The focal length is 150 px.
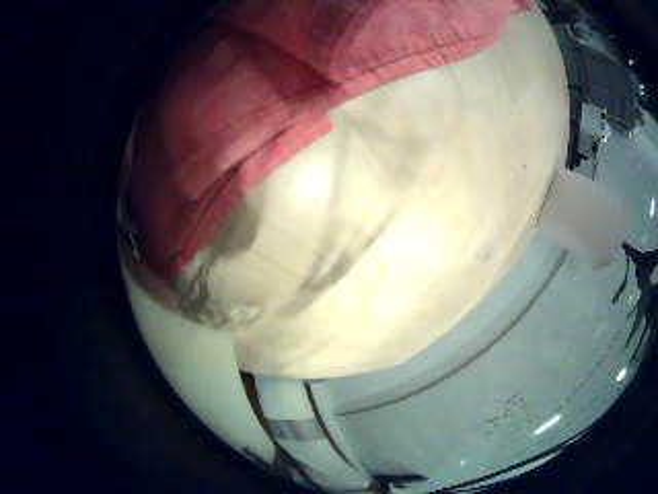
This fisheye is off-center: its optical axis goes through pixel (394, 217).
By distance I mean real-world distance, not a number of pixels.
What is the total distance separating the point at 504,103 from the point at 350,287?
0.164 m

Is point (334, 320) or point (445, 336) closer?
point (334, 320)

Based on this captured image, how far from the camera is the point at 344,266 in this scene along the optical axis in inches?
3.12

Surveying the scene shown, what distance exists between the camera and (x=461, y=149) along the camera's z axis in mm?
79

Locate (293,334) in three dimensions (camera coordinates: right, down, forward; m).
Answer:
(-0.079, 0.091, 0.087)

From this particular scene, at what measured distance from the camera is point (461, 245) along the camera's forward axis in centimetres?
13.0

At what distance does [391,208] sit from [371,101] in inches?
1.90

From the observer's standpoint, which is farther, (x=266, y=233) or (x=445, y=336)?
(x=445, y=336)

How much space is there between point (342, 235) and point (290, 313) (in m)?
0.068

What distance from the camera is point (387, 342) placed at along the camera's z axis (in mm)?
177

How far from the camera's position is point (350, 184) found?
2.40 inches

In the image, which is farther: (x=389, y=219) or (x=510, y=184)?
(x=510, y=184)

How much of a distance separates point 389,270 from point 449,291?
11.7 centimetres

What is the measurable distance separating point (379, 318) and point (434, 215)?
0.352 ft

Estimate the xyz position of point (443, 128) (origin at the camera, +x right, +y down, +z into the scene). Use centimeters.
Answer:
(2.4, -4.4, 6.8)

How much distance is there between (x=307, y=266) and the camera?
6.8cm

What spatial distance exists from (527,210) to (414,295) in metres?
0.220

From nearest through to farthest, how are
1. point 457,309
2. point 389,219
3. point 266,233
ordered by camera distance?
point 266,233 → point 389,219 → point 457,309

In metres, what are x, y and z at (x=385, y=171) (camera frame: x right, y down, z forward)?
(-0.004, -0.020, 0.066)

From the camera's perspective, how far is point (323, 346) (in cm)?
11.4

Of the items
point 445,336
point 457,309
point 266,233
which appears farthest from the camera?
point 445,336

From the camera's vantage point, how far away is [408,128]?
0.061 meters

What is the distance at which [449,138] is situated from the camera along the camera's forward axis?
0.237ft
